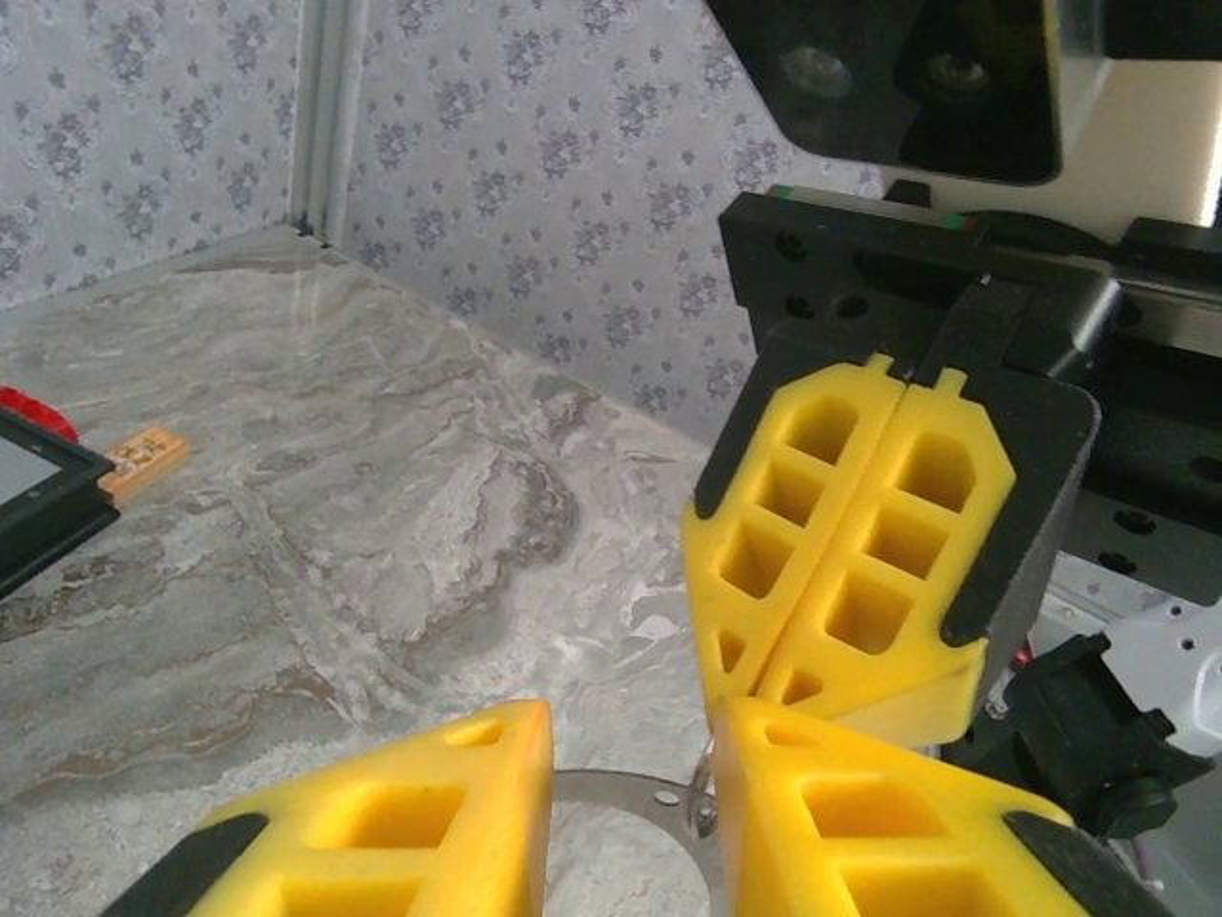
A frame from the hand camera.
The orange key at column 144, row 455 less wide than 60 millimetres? yes
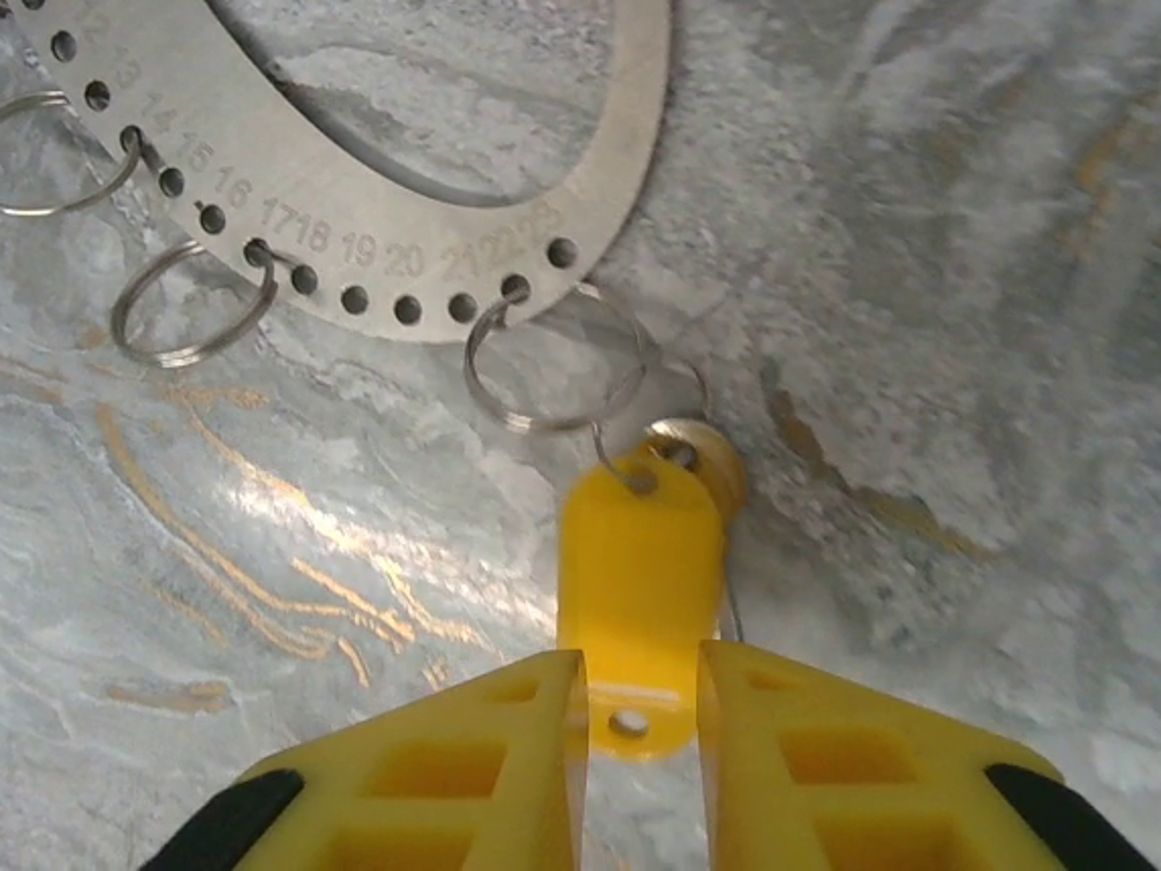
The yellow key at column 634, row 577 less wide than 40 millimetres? yes
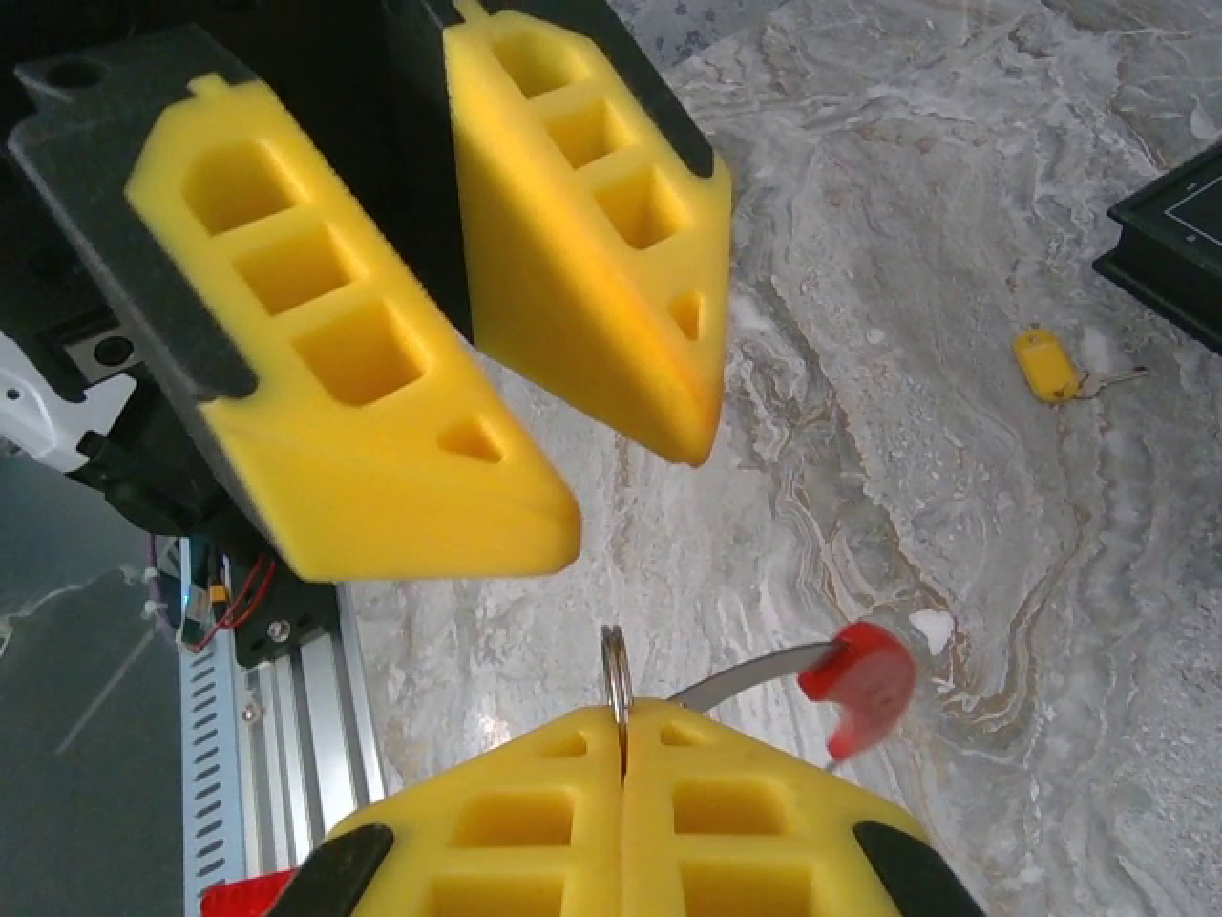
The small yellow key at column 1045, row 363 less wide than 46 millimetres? yes
